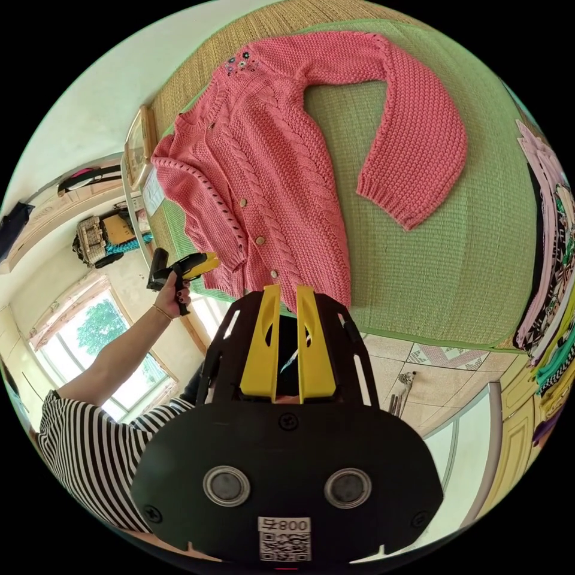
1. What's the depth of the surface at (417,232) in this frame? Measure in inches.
7.3 in
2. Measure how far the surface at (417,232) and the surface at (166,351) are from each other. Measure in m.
3.458 m
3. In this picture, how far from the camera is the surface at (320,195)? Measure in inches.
8.4 in
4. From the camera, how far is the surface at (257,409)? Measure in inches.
1.9 in
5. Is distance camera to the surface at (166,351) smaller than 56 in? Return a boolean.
false
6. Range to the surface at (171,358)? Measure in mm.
2517 mm
